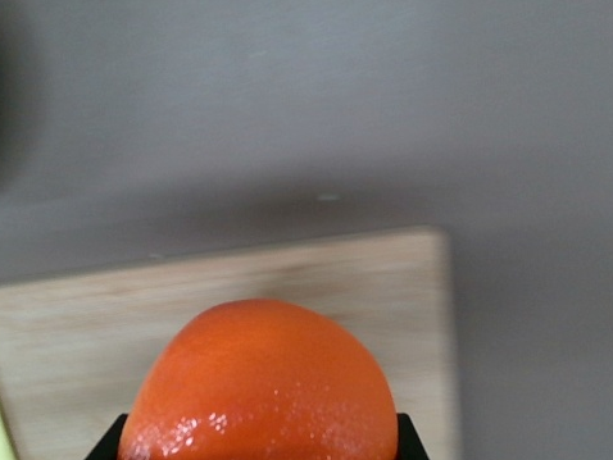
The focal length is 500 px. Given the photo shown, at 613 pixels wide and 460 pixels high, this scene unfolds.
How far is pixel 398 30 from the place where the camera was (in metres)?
0.227

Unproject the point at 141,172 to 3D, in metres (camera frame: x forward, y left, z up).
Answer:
(0.235, 0.078, 0.027)

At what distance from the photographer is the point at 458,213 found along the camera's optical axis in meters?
0.247

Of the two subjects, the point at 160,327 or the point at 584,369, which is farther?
the point at 584,369

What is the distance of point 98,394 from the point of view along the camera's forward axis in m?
0.244

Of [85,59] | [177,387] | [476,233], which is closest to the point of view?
[177,387]

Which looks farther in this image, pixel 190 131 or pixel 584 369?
pixel 584 369

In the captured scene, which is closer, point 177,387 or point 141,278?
point 177,387

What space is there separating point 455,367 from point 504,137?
4.76 inches

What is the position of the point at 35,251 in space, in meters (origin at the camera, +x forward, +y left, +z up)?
(0.240, 0.134, -0.011)

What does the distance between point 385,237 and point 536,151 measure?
8.5 centimetres

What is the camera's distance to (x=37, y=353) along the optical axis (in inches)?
9.34

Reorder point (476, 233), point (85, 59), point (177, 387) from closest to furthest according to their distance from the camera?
point (177, 387) < point (85, 59) < point (476, 233)

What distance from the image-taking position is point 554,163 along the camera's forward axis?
0.244 m

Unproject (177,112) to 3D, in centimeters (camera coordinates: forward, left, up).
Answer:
(23.0, 6.0, 5.5)

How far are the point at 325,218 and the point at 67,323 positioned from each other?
135 millimetres

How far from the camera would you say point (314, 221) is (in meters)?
0.244

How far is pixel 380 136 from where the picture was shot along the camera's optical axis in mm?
237

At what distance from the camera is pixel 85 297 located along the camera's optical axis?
0.764 feet

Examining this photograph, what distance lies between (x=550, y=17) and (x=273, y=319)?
19.7cm

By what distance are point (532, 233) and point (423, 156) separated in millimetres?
69

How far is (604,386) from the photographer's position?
27.1 cm

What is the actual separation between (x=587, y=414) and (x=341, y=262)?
0.556 ft
